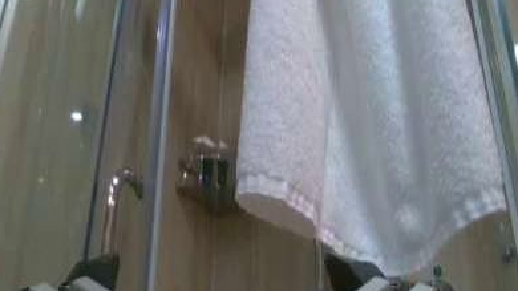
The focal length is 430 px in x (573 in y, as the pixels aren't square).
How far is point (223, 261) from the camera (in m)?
1.411
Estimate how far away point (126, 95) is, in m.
0.586
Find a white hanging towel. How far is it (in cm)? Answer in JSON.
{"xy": [355, 36], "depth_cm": 45.7}
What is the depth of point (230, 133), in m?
1.518
